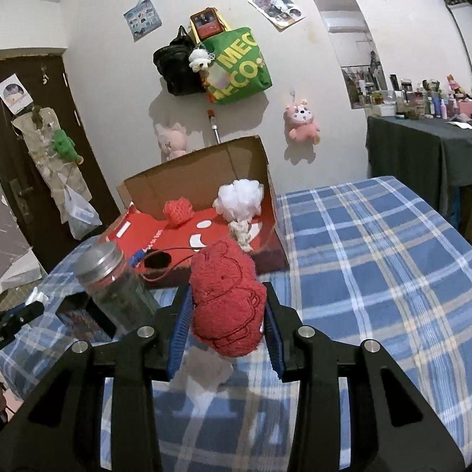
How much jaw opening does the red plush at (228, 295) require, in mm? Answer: 33
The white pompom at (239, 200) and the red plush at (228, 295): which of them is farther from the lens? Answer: white pompom
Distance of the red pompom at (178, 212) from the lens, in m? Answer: 0.470
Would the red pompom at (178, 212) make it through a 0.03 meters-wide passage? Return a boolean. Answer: False
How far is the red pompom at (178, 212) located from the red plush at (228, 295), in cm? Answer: 39.2
